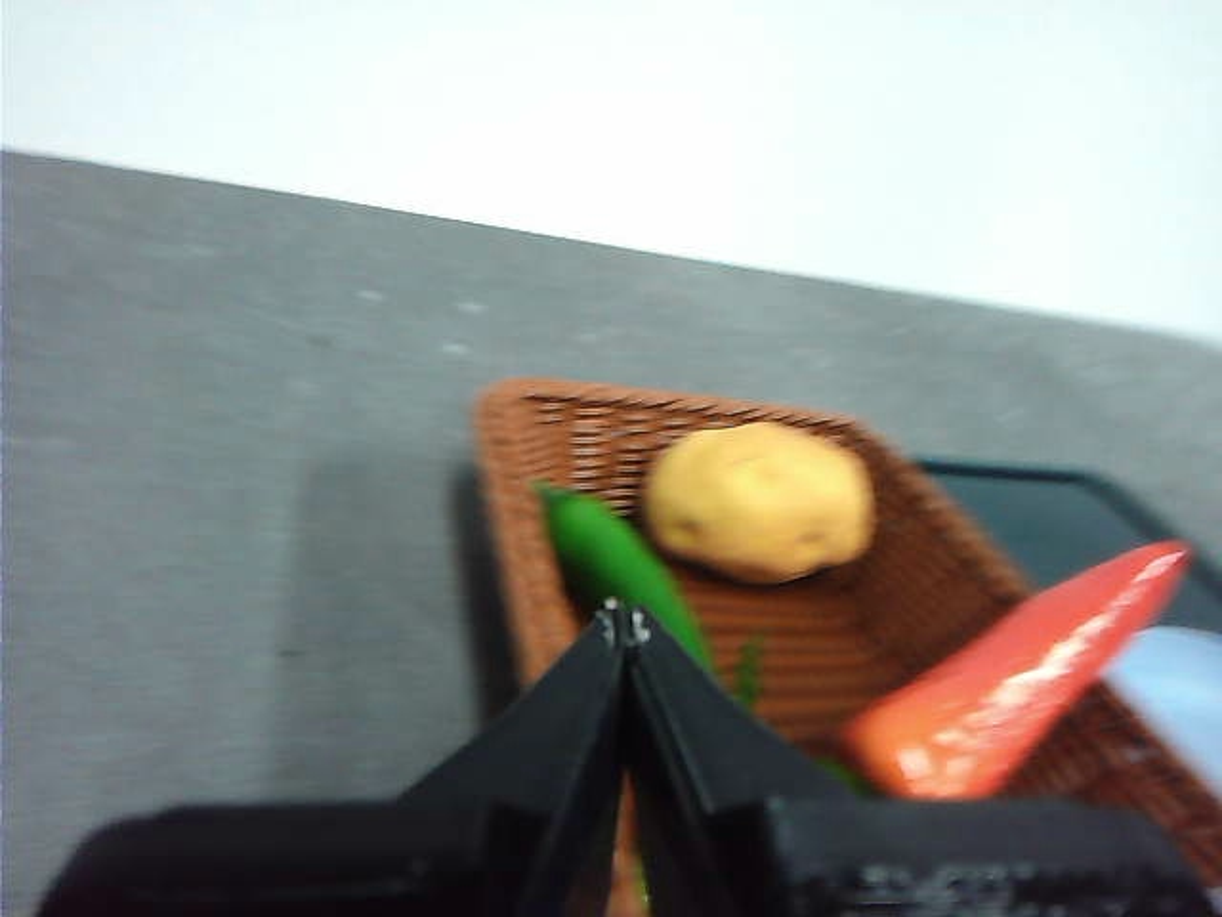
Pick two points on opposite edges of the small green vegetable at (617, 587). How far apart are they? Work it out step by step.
Actual size ≈ 3.4 cm
Edges: (584, 614), (656, 556)
Size in pixels = √((656 − 584)² + (614 − 556)²) = 92 px
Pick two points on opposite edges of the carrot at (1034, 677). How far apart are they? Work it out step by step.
Actual size ≈ 3.3 cm
Edges: (998, 623), (1061, 716)
Size in pixels = √((1061 − 998)² + (716 − 623)²) = 112 px
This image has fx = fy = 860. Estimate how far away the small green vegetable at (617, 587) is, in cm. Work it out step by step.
Distance from the camera = focal length × actual size ÷ size in pixels = 860 × 3.4 ÷ 92 = 31.8 cm
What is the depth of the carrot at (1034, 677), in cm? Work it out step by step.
Distance from the camera = focal length × actual size ÷ size in pixels = 860 × 3.3 ÷ 112 = 25.3 cm
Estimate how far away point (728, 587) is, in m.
0.361
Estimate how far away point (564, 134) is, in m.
0.735
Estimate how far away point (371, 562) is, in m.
0.338
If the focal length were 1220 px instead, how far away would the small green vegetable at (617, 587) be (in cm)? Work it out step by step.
Distance from the camera = focal length × actual size ÷ size in pixels = 1220 × 3.4 ÷ 92 = 45.1 cm
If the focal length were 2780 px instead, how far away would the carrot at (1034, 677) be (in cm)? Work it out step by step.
Distance from the camera = focal length × actual size ÷ size in pixels = 2780 × 3.3 ÷ 112 = 81.9 cm
